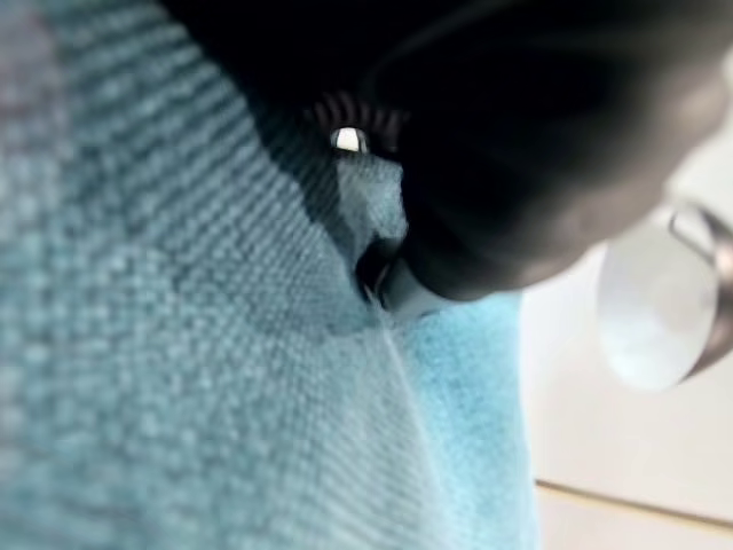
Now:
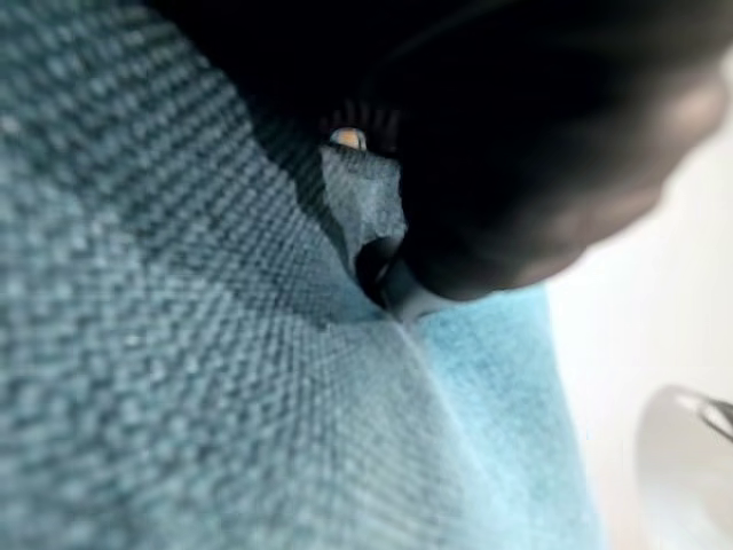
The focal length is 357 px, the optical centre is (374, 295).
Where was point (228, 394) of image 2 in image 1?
moved
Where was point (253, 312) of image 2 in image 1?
moved
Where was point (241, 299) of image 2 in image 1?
moved
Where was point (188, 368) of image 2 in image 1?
moved
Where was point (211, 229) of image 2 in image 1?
moved
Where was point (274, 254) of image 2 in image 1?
moved
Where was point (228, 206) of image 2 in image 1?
moved
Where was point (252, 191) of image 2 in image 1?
moved
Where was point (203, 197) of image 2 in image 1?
moved
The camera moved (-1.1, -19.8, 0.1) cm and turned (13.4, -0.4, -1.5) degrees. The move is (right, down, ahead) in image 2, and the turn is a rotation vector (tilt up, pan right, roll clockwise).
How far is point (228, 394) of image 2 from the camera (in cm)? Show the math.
Match in image 1: it moved, so can't triangulate
Depth ≈ 5.7 cm
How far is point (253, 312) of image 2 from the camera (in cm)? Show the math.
Match in image 1: it moved, so can't triangulate
Depth ≈ 6.5 cm
